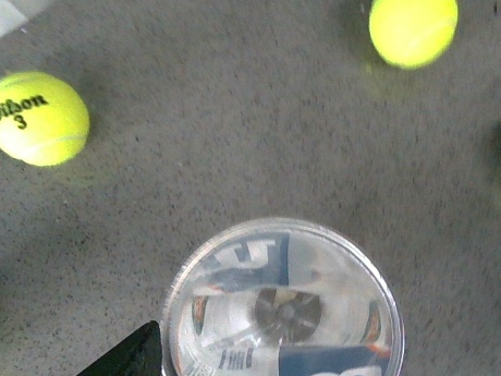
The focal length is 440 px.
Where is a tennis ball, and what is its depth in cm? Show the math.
Pixel: (37, 117)
Endpoints: (22, 160), (51, 75)
Span in the image = √((51 − 22)² + (160 − 75)²) = 90 px
True span ≈ 6.5 cm
Distance from the camera = focal length × true span ÷ span in the image = 440 × 6.5 ÷ 90 = 31.8 cm
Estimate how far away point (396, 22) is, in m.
0.32
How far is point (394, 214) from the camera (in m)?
0.35
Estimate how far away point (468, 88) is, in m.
0.37
